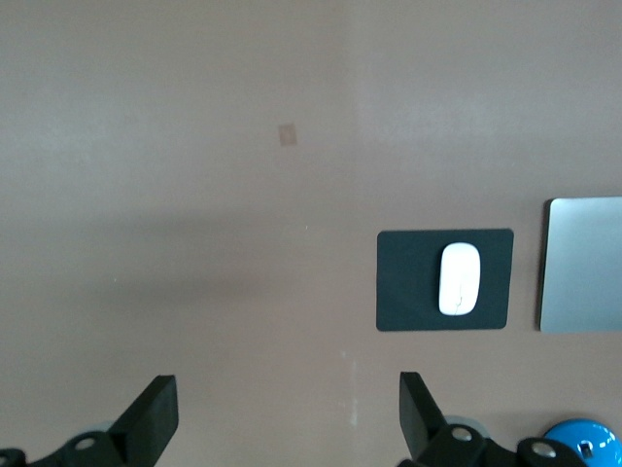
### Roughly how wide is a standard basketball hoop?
About 46 cm (18 inches) across

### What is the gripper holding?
Nothing

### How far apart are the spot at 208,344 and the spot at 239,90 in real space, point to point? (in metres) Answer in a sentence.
I'd say 0.388 meters.

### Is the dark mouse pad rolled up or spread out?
The mouse pad is spread out flat.

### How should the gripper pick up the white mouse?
Gently, by its two long sides

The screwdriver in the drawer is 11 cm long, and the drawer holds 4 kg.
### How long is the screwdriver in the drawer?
The screwdriver is 11 cm long.

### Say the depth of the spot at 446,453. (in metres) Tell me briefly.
Looks like 0.096 meters.

